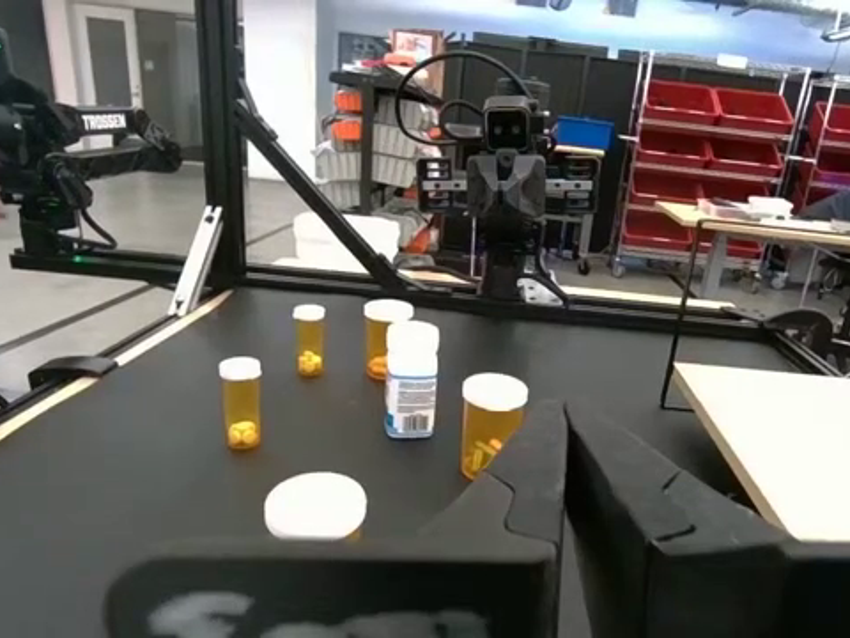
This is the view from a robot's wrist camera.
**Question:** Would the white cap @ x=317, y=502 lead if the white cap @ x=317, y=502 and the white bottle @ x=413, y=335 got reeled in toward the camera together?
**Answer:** Yes

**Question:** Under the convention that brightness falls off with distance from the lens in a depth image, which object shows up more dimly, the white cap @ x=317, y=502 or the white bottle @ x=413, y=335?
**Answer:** The white bottle

